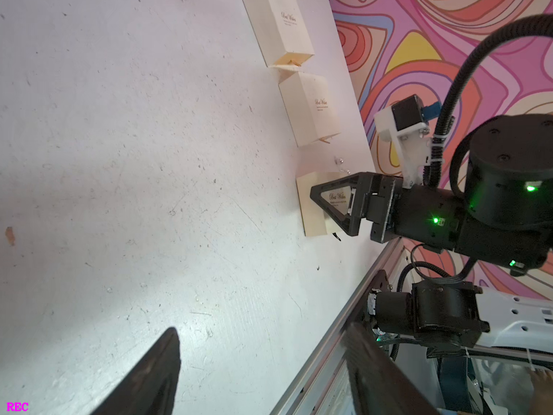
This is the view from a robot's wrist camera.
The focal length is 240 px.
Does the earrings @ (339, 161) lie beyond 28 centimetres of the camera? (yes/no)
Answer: Yes.
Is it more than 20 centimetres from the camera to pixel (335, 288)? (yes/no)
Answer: Yes.
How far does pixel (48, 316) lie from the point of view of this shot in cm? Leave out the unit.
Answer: 13
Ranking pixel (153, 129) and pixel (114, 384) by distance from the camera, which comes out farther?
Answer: pixel (153, 129)
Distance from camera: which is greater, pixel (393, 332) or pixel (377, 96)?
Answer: pixel (377, 96)
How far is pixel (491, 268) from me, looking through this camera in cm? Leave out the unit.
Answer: 59
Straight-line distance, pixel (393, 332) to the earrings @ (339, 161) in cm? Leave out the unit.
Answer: 28
